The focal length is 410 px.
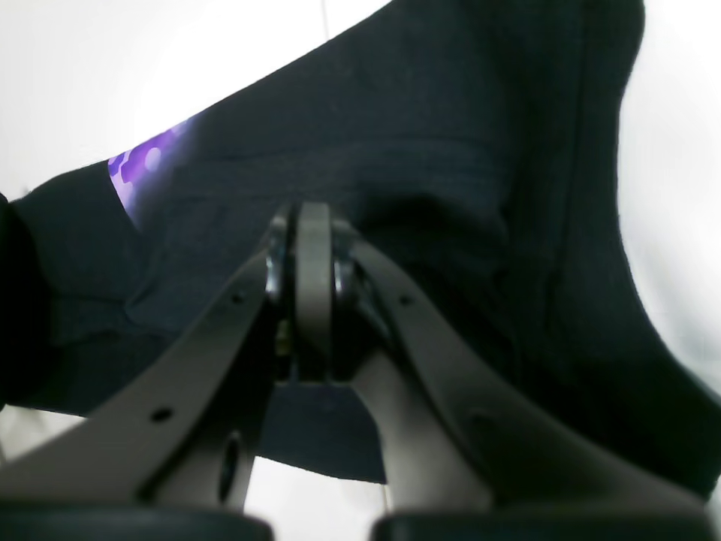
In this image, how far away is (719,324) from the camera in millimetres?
148

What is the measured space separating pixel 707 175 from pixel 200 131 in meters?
0.216

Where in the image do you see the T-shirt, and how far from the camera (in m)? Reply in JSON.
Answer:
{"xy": [439, 173], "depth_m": 0.161}

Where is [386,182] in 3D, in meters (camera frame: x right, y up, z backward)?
(0.010, 0.035, -0.168)

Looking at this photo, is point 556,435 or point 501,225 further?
point 501,225

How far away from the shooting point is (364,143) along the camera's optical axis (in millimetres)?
177

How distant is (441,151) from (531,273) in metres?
0.056

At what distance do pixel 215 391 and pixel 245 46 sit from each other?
220 mm

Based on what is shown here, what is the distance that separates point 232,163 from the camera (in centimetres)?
20.6

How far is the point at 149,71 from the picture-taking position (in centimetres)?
25.9

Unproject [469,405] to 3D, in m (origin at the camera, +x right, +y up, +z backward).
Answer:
(0.016, -0.020, -0.062)

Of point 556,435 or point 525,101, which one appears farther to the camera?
point 525,101

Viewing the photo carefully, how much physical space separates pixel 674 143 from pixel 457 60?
8.0 centimetres

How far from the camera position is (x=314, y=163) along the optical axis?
0.616ft

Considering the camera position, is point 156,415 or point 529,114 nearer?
point 156,415

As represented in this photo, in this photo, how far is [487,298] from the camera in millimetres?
158

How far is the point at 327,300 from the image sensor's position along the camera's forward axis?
3.72 inches

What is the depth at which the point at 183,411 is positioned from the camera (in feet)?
0.184
